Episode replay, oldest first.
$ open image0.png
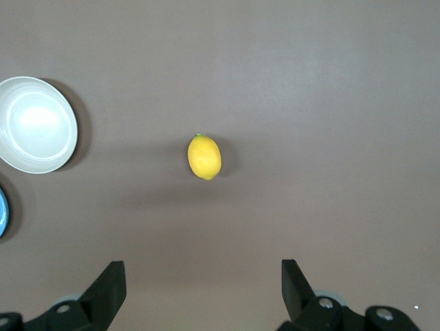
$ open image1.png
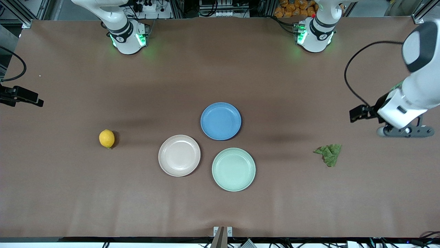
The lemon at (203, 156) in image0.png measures 8.0 cm across.
